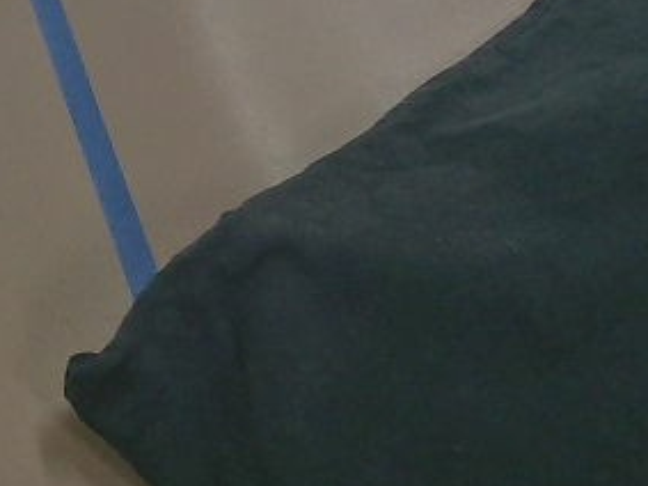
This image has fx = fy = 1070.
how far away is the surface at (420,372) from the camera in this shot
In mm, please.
311 millimetres.
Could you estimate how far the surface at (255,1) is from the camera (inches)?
15.5 inches.
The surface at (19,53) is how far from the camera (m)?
0.362 metres.
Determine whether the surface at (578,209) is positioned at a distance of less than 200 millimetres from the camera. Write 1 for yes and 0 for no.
0
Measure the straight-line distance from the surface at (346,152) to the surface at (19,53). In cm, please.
11.9 centimetres.
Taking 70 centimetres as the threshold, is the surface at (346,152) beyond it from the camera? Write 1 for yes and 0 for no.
0
